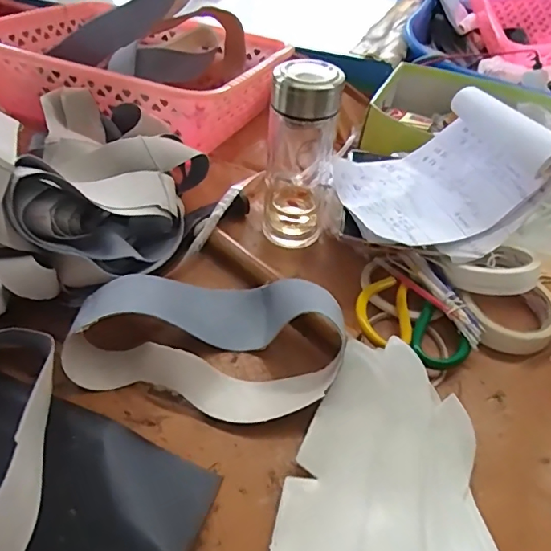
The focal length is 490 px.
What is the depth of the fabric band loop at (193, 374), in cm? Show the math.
Endpoints: (63, 346), (342, 354)
Physical size ≈ 24.8 cm
Size in pixels = √((342 − 63)² + (354 − 346)²) = 279 px
Depth = focal length × physical size ÷ size in pixels = 490 × 24.8 ÷ 279 = 43.6 cm
